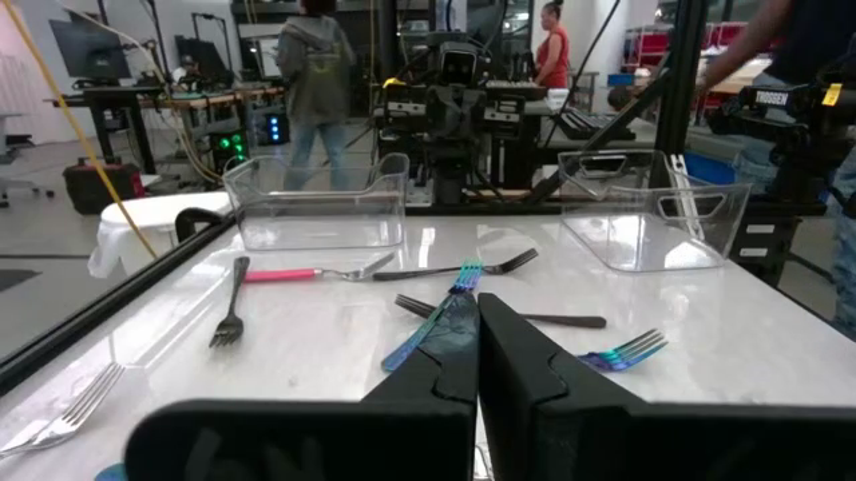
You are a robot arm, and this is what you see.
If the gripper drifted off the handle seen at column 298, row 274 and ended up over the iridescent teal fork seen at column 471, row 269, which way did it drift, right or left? right
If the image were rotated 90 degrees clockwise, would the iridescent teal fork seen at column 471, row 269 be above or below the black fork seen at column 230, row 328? below
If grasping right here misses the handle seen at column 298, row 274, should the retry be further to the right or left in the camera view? left
